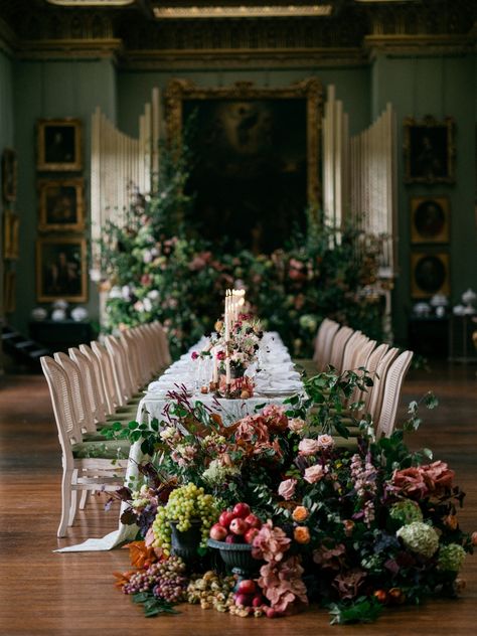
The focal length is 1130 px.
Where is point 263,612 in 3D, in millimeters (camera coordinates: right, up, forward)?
(105, -1255, 4809)

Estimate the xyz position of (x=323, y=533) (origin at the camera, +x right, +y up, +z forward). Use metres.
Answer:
(0.37, -0.95, 4.96)

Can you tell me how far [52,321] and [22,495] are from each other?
1182 centimetres

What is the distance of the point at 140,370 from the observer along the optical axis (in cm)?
997

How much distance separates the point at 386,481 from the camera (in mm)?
5117

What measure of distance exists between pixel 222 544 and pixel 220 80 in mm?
16199

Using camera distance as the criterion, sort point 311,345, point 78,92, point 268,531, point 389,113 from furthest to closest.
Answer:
1. point 78,92
2. point 389,113
3. point 311,345
4. point 268,531

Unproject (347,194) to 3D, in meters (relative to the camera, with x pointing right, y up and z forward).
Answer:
(1.61, 1.82, 16.62)

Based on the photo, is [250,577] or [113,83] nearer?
[250,577]

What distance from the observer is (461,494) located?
5.27 meters

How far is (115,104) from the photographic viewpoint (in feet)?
65.2

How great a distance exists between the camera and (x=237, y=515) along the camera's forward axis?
5.05 meters

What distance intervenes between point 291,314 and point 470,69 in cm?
827

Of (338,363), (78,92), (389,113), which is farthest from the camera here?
(78,92)

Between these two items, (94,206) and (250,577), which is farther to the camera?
(94,206)

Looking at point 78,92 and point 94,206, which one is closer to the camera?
point 94,206

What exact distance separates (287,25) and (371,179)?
471 cm

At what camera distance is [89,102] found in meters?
19.6

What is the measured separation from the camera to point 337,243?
14531mm

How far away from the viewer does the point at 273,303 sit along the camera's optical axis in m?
13.5

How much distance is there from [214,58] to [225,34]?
1.55 feet

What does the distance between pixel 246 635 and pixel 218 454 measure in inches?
42.7

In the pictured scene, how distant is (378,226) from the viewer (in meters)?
16.7
